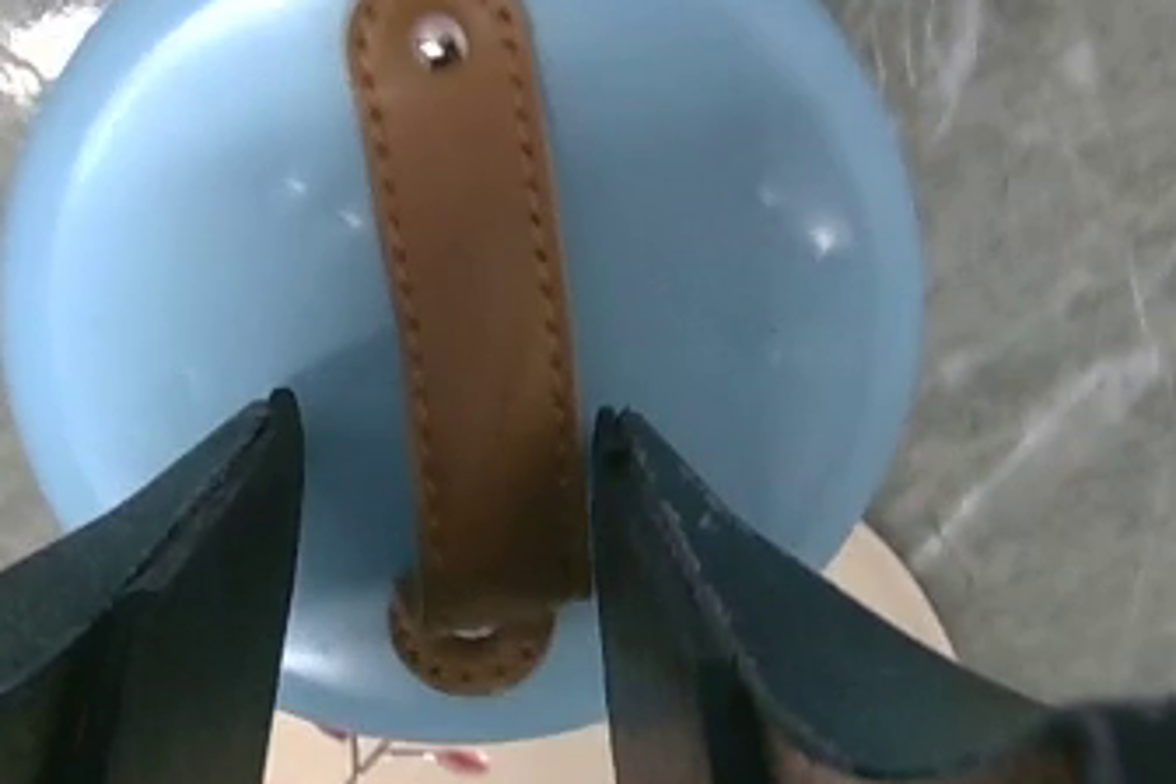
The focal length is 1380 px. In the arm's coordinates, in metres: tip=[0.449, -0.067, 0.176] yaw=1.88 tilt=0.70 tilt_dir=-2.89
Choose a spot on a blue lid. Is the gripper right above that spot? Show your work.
Blue lid: pixel (190, 260)
Where the gripper would land: (444, 433)
Gap right in the image ≈ -0.028 m
Gap up in the image ≈ 0.018 m
Image right, in the arm's axes = (cos(yaw), sin(yaw)) = (cos(1.88), sin(1.88)) = (-0.304, 0.953)
Image up, in the arm's axes = (-sin(yaw), cos(yaw)) = (-0.953, -0.304)
Move = gap right × image right + gap up × image up = -0.028 × (-0.304, 0.953) + 0.018 × (-0.953, -0.304) = (-0.009, -0.032) m
New position = tip + move = (0.449, -0.067) + (-0.009, -0.032) = (0.440, -0.099) m
Distance to move = √((-0.009)² + (-0.032)²) = 0.033 m
Lined up (within 0.02 m)? 0.033 ≥ 0.02, so no
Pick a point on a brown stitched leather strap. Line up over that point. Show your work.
Brown stitched leather strap: pixel (439, 26)
Where the gripper would land: (444, 433)
Gap right in the image ≈ -0.001 m
Gap up in the image ≈ 0.044 m
Image right, in the arm's axes = (cos(yaw), sin(yaw)) = (cos(1.88), sin(1.88)) = (-0.304, 0.953)
Image up, in the arm's axes = (-sin(yaw), cos(yaw)) = (-0.953, -0.304)
Move = gap right × image right + gap up × image up = -0.001 × (-0.304, 0.953) + 0.044 × (-0.953, -0.304) = (-0.042, -0.014) m
New position = tip + move = (0.449, -0.067) + (-0.042, -0.014) = (0.407, -0.081) m
Distance to move = √((-0.042)² + (-0.014)²) = 0.044 m
Lined up before the move (within 0.02 m)? 0.044 ≥ 0.02, so no
